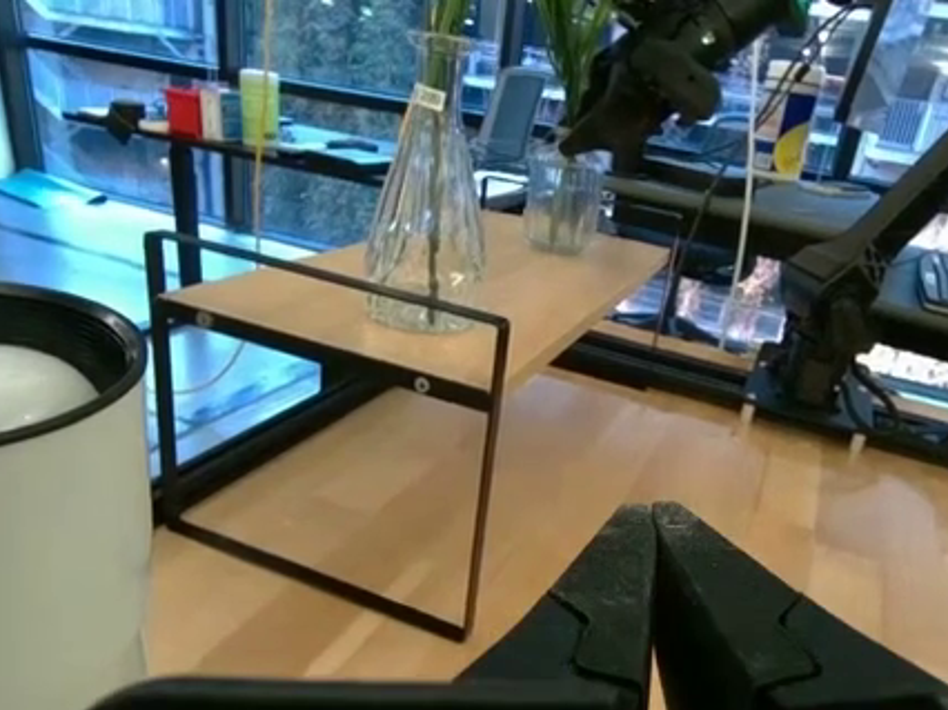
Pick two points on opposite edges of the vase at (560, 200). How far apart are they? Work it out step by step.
Real size ≈ 5.9 cm
Opposite edges: (529, 197), (600, 204)
Size in pixels = sqrt((600 - 529)^2 + (204 - 197)^2) = 71 px
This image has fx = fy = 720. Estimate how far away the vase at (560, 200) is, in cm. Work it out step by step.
Distance = focal length * real size / size in pixels = 720 * 5.9 / 71 = 59.8 cm
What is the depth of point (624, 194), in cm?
111.0
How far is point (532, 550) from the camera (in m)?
0.468
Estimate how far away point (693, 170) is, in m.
1.111
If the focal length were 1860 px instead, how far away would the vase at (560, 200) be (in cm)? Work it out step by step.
Distance = focal length * real size / size in pixels = 1860 * 5.9 / 71 = 154.6 cm
